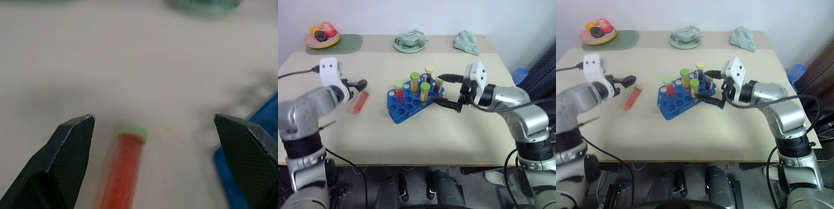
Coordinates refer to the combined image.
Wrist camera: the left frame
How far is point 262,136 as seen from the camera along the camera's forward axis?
0.221 ft

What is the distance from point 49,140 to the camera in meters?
0.07

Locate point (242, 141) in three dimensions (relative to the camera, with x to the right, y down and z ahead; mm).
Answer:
(45, 16, 74)

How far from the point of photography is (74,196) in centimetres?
7.0

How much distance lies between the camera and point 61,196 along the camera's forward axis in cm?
6.2

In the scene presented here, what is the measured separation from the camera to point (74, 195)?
0.229 feet

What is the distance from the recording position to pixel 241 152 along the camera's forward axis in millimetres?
74

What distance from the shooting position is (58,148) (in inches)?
2.45

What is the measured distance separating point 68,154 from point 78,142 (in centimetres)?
1.0

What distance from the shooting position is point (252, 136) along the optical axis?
0.07m

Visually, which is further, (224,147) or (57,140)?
(224,147)

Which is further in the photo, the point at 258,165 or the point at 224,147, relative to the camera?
the point at 224,147

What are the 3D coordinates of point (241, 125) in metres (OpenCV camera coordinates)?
(0.045, 0.009, 0.075)

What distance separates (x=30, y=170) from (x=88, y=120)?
3.7cm

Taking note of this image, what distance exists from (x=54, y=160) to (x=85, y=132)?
2.8 centimetres

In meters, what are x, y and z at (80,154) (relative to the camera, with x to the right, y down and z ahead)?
(-0.027, 0.023, 0.078)

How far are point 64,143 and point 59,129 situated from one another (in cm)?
1.1

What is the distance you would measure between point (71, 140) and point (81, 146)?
11 millimetres

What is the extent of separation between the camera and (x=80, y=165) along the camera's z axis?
0.08 meters
